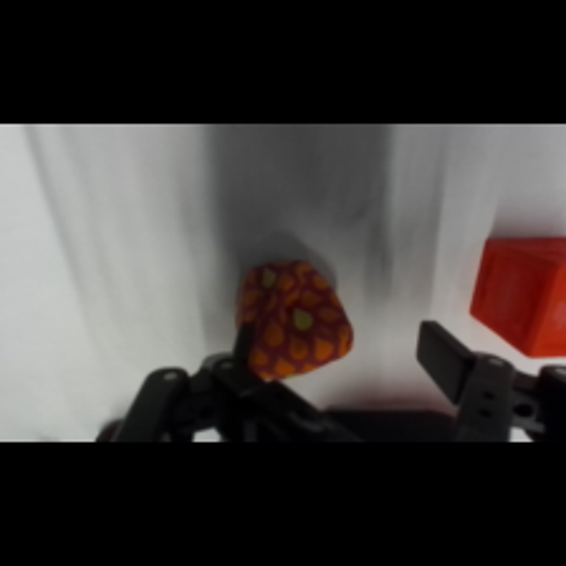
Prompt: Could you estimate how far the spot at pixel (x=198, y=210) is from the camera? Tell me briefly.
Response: 18 centimeters from the camera.

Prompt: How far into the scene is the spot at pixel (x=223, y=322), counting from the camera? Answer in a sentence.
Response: The spot at pixel (x=223, y=322) sits about 21 centimeters away.

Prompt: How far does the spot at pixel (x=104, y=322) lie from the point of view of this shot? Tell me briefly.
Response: About 21 centimeters from the camera.

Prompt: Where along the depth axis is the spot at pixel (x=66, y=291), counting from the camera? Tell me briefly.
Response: 20 centimeters.

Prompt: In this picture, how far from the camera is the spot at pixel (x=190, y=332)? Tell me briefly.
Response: Roughly 21 centimeters from the viewpoint.

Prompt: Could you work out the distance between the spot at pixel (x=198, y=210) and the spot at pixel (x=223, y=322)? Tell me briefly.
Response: 8 centimeters or so.

